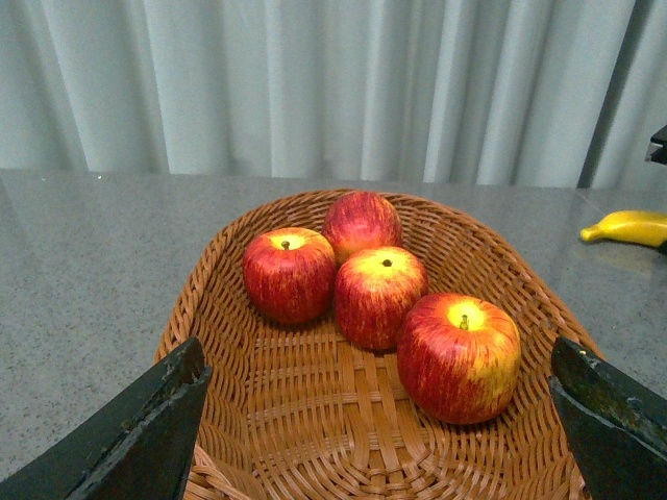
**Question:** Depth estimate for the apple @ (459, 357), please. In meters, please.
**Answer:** about 0.213m

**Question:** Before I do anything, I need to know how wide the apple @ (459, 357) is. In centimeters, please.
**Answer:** about 6.7cm

